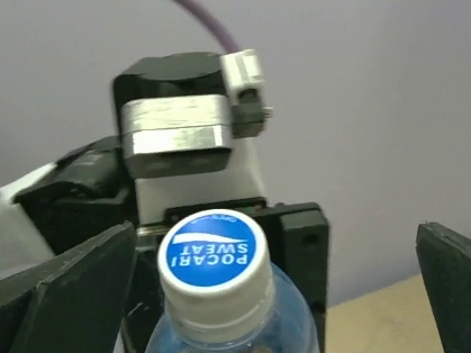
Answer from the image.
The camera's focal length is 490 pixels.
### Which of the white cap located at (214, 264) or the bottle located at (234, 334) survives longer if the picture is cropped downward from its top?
the bottle

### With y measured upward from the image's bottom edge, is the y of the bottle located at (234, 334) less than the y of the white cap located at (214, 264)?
yes

